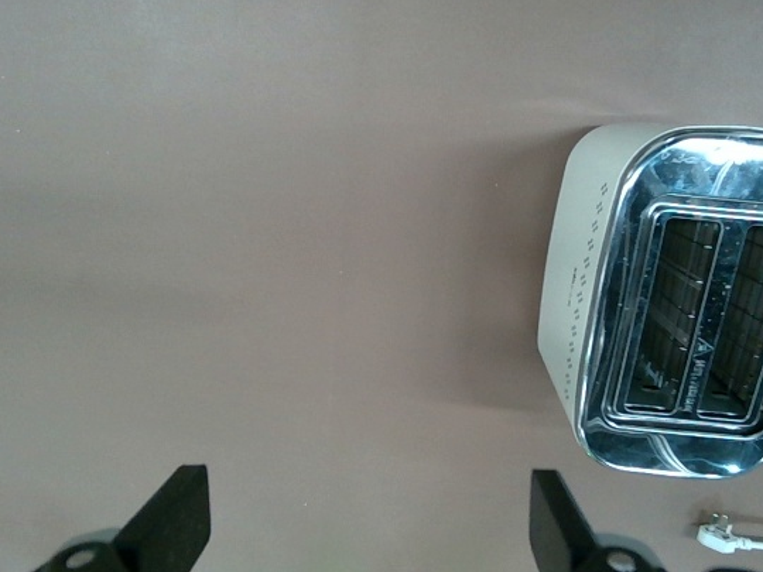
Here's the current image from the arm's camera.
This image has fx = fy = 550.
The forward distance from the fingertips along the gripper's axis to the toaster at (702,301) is 20 cm.
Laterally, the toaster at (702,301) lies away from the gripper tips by 21 cm to the right.
